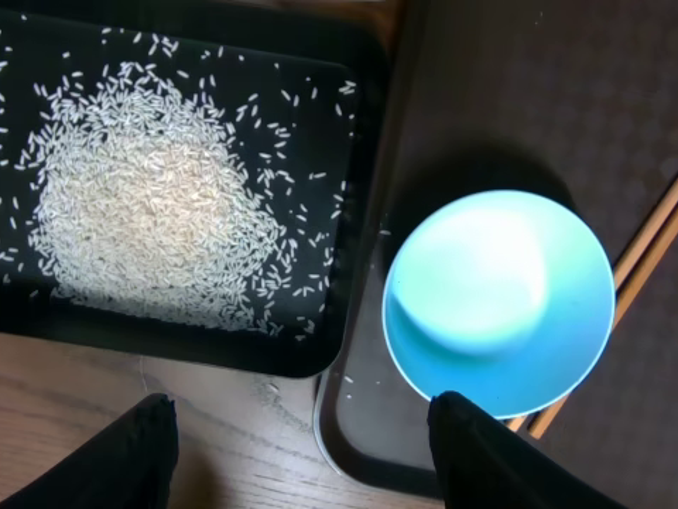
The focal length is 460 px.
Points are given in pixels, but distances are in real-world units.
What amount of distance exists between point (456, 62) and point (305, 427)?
241 mm

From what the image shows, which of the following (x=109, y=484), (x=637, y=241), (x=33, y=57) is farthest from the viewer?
(x=637, y=241)

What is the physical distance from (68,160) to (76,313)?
92 millimetres

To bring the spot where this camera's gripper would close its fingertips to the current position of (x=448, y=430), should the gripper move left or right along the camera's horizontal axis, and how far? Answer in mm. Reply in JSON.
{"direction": "right", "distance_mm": 30}

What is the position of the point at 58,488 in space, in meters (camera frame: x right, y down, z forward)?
(-0.036, 0.030, 0.055)

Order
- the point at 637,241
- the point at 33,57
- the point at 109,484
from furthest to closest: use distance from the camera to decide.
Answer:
1. the point at 637,241
2. the point at 33,57
3. the point at 109,484

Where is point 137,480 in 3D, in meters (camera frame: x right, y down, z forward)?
(-0.034, 0.038, 0.073)

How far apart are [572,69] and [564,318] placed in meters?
0.144

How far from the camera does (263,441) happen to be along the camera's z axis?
0.295 meters

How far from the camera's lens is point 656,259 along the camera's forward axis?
292 millimetres

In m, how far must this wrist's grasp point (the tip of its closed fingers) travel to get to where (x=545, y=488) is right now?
0.050

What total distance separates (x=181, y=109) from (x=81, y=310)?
13.6 cm

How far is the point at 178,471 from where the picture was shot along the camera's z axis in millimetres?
293

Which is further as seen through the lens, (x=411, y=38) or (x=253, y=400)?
(x=253, y=400)

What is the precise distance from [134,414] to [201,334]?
203mm

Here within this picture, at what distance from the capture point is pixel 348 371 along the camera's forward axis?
11.41 inches

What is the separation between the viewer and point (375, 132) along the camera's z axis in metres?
0.255

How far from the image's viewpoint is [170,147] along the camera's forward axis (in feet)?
0.852

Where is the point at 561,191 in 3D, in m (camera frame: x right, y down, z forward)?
(0.132, -0.038, 0.285)

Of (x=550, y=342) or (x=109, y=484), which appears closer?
(x=109, y=484)

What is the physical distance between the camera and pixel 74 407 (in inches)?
11.07

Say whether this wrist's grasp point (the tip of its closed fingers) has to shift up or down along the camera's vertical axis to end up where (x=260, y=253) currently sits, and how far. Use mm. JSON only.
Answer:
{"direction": "up", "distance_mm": 34}

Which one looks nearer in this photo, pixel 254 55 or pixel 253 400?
pixel 254 55

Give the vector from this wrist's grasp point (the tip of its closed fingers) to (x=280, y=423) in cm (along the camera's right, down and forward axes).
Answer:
(-2.9, 7.5, 20.0)

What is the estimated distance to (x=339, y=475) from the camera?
0.302 meters

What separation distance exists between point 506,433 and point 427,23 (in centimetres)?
25.1

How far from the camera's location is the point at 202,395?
0.288m
